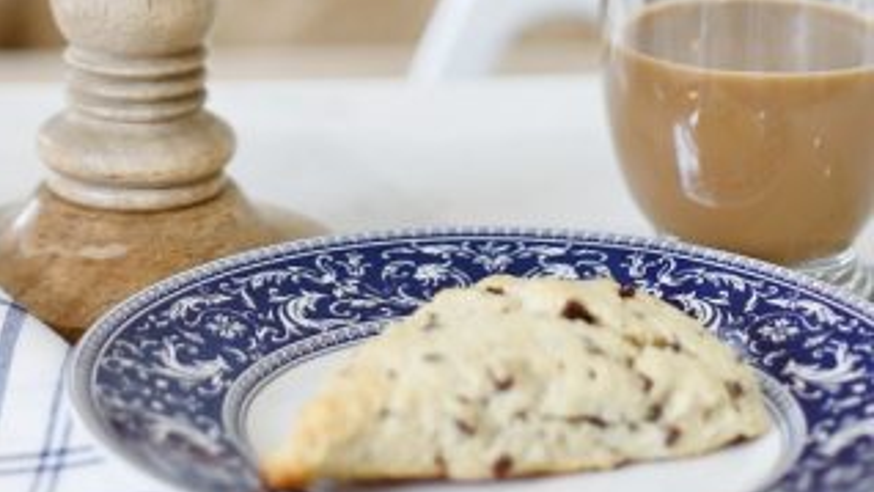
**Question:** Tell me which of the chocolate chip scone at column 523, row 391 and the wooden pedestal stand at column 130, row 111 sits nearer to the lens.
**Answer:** The chocolate chip scone

